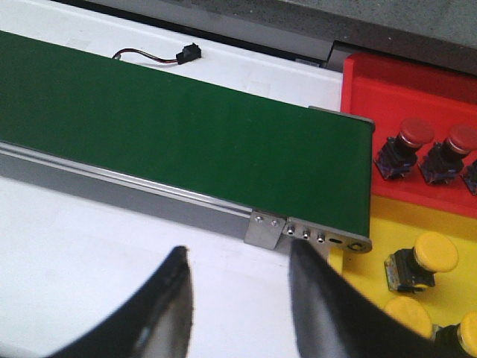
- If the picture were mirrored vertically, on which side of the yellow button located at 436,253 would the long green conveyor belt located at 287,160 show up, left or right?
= left
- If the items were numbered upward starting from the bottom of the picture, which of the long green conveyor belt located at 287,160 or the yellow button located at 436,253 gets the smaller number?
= the yellow button
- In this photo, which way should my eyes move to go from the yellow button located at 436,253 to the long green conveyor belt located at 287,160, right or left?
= left
